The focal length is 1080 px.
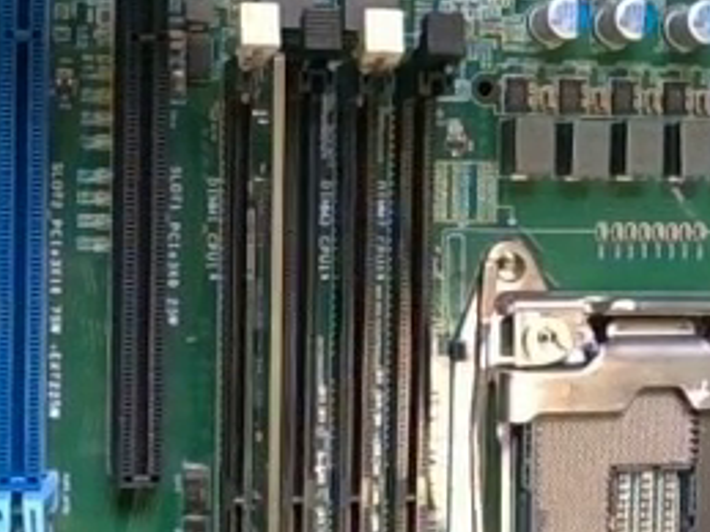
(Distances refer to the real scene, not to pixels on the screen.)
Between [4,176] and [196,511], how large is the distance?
69 millimetres

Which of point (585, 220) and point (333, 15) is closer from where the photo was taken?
point (333, 15)

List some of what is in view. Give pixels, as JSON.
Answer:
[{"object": "ram", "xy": [278, 366]}]

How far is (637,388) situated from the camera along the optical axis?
8.24 inches

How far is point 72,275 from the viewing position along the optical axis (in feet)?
0.607

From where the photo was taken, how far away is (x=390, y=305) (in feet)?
0.654

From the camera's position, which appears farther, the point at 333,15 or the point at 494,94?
the point at 494,94

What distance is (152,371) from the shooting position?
186mm

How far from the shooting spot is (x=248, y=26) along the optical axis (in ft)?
0.563

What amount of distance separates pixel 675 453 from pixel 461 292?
51 mm

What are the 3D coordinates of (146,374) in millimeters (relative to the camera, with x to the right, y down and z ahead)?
(-36, 19, 185)

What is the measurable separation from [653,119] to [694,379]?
49 millimetres

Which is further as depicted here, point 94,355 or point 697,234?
point 697,234

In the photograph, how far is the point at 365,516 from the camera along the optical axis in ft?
0.656

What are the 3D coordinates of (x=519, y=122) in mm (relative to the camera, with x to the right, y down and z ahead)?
(29, -26, 200)

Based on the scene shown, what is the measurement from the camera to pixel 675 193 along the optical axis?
214 millimetres

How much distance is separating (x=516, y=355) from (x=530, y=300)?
0.41 inches

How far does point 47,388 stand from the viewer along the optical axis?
18.5 centimetres
